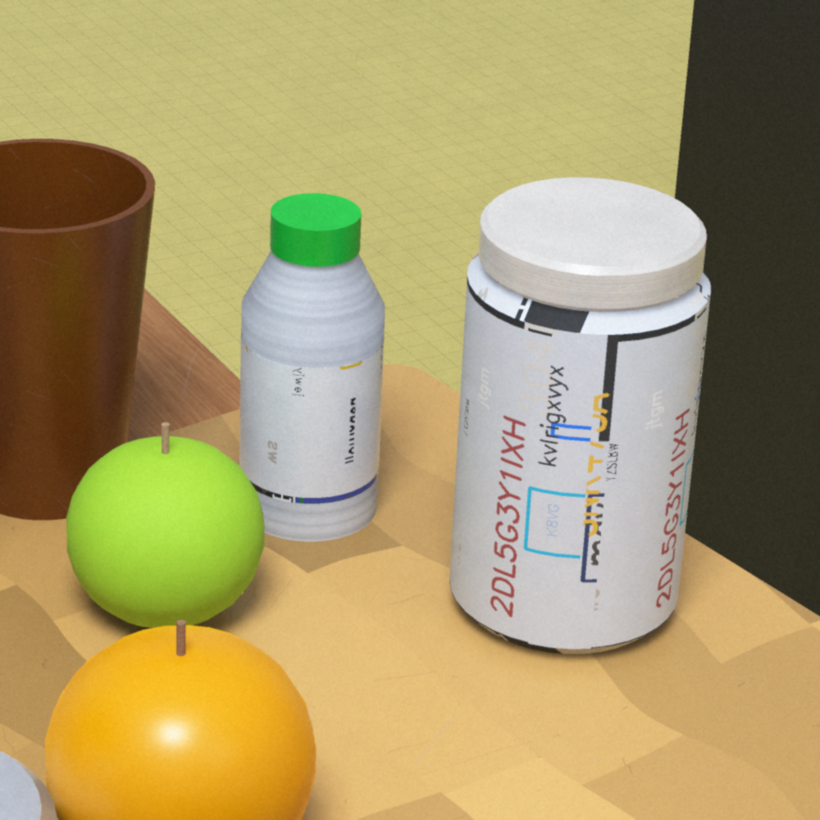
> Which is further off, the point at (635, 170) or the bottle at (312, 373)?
The point at (635, 170), it's more distant.
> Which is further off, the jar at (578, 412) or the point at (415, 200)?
The point at (415, 200), it's more distant.
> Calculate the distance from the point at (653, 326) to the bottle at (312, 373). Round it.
Looks like 5 inches.
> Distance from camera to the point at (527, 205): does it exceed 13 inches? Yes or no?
Yes
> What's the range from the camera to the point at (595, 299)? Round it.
That's 31 inches.
